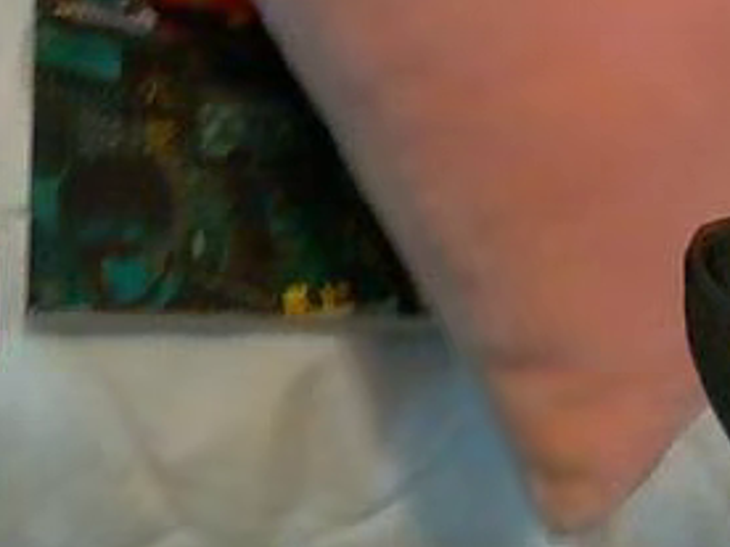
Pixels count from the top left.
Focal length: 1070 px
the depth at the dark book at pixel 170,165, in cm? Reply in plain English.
The estimated depth of the dark book at pixel 170,165 from the camera is 29.0 centimeters.

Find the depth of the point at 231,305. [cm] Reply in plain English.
The range from the camera to the point at 231,305 is 28.0 centimeters.

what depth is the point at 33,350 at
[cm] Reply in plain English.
Relative to the camera, the point at 33,350 sits at a depth of 27.4 centimeters.

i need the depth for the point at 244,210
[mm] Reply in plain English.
Seen from the camera, the point at 244,210 lies at a depth of 291 millimeters.

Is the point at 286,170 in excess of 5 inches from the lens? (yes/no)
Yes.

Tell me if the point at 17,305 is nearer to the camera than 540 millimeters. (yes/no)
Yes.

